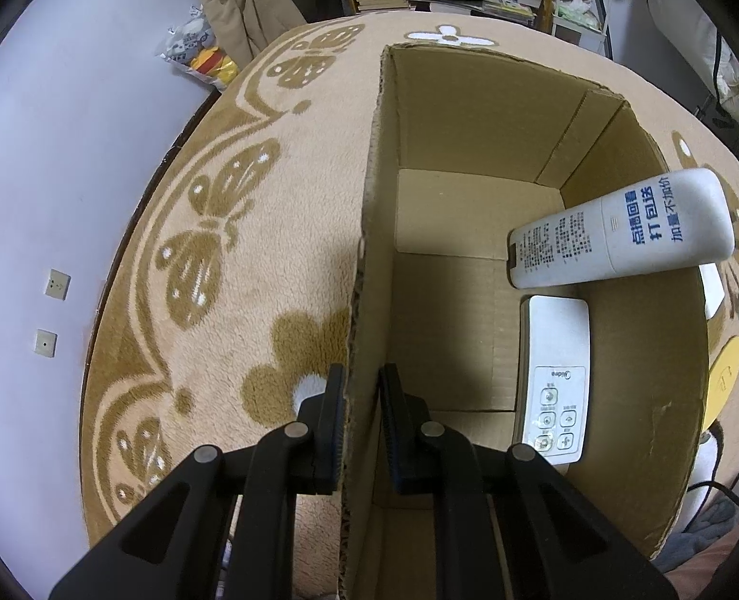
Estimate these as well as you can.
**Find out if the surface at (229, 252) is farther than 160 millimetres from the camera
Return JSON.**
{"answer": true}

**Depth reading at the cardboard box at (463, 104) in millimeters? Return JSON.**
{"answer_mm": 135}

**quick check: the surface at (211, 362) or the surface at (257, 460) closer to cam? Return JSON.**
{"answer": "surface at (257, 460)"}

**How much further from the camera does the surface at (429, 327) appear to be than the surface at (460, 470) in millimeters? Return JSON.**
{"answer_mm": 119}

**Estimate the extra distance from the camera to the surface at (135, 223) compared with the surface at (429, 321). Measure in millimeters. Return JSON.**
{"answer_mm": 633}

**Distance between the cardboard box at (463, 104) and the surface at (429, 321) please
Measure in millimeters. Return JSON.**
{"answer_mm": 133}

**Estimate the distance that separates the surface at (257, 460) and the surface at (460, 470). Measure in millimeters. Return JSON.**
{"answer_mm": 50}

